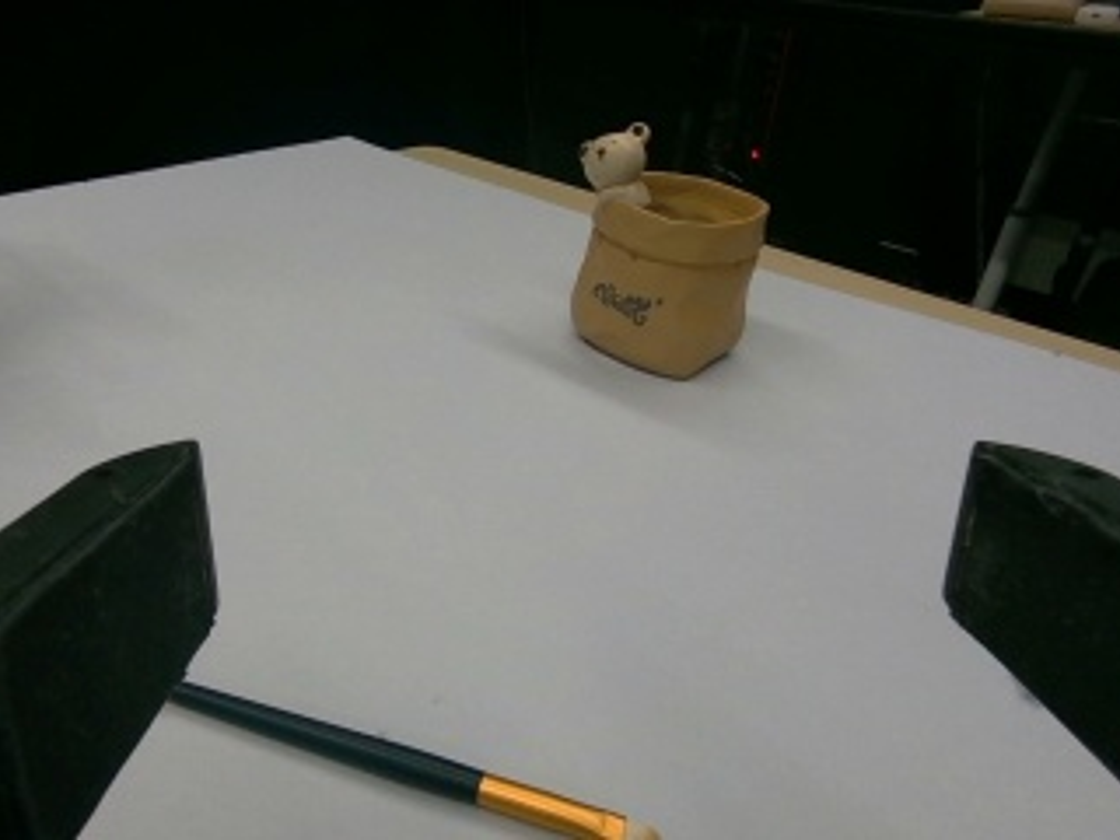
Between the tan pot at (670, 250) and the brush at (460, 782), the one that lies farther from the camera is the tan pot.
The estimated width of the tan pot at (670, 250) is 76 mm.
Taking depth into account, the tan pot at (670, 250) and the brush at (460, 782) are 230 mm apart.
